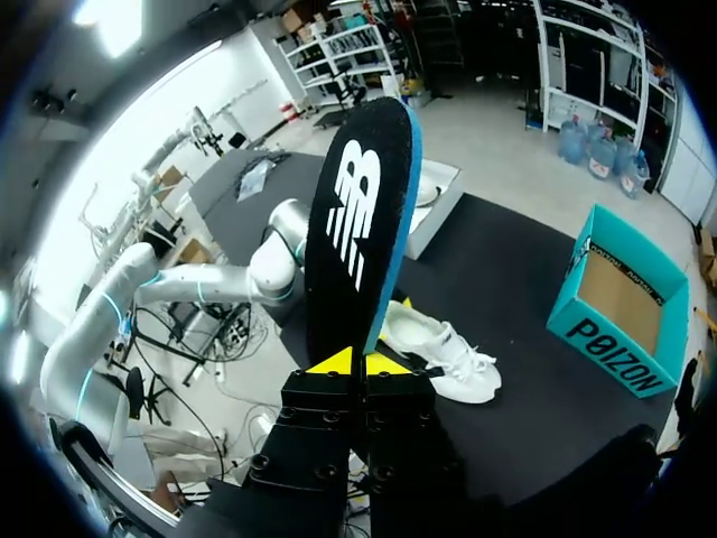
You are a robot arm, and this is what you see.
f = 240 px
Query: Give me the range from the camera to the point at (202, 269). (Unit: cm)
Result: 50.2
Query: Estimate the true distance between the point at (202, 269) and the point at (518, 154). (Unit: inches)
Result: 100.7
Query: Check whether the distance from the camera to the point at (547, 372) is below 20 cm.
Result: no
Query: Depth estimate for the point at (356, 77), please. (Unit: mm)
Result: 3434
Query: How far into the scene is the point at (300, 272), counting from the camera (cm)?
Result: 73.1
